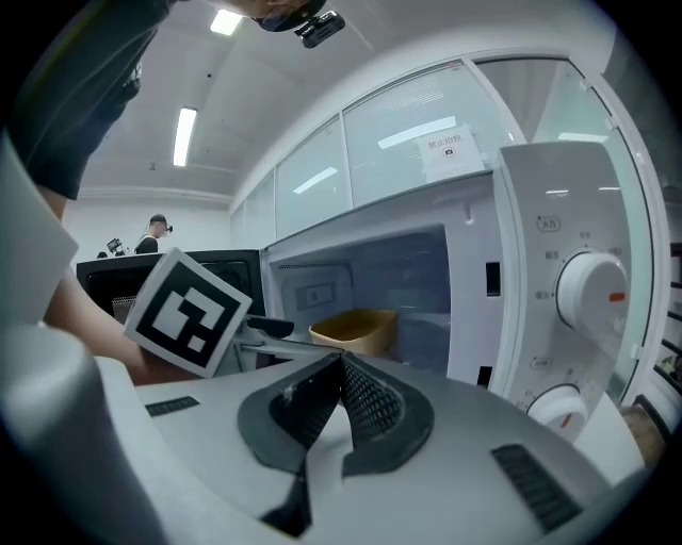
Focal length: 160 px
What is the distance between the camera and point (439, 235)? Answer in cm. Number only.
12.7
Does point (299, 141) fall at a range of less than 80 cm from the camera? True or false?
false
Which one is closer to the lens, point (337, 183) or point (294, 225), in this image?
point (337, 183)
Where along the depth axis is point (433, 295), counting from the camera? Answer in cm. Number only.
35.4
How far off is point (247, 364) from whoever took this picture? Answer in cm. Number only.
10.4
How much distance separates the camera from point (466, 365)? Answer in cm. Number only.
10.1
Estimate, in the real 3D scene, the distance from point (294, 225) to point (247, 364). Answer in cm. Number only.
153.1
